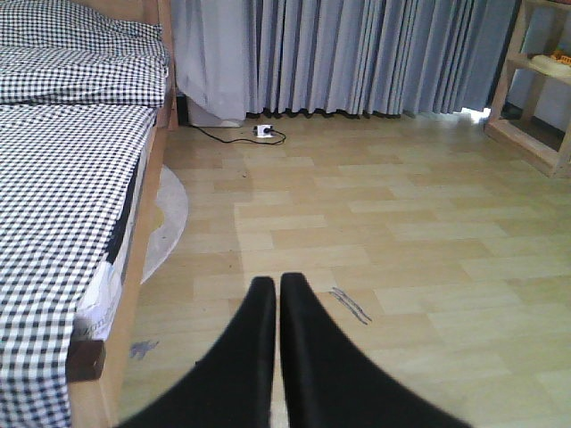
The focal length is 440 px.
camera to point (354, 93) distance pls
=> The depth is 2.93 m.
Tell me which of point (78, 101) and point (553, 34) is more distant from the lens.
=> Point (553, 34), I'd say.
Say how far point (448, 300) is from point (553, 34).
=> 1.99 m or so.
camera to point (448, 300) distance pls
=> 1.51 m from the camera.
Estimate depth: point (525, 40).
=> Around 2.64 m.
